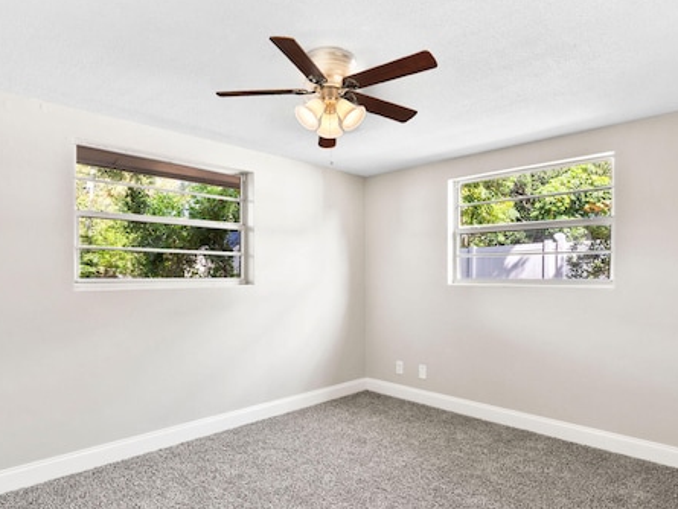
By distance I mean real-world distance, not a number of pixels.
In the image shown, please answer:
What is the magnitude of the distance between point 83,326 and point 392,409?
8.45 feet

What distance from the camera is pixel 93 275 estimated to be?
310cm

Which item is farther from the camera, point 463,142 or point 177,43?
point 463,142

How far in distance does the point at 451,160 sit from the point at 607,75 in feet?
5.84

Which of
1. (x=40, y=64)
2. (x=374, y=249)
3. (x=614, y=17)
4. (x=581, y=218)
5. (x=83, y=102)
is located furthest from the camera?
(x=374, y=249)

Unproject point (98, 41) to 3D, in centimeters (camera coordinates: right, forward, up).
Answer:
(-106, 212, 93)

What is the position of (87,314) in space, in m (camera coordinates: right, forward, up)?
(-1.59, 2.95, -0.38)

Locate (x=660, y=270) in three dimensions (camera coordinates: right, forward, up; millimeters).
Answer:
(2059, 2961, -106)

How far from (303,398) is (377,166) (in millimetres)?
2241

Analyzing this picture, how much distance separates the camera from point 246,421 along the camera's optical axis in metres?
3.73

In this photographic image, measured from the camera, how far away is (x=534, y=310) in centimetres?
358

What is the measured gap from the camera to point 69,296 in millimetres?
2881

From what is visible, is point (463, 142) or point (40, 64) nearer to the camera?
point (40, 64)

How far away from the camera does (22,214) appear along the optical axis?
2.74m

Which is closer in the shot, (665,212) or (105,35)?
(105,35)

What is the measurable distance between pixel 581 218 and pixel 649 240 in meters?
0.50

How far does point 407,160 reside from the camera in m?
4.19

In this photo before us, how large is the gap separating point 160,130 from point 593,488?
357 centimetres

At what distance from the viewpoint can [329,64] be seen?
219 cm

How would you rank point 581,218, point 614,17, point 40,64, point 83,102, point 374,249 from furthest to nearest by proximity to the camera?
point 374,249, point 581,218, point 83,102, point 40,64, point 614,17

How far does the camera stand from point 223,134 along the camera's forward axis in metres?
3.47

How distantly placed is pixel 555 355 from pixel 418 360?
130 centimetres

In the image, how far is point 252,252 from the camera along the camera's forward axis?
390 cm
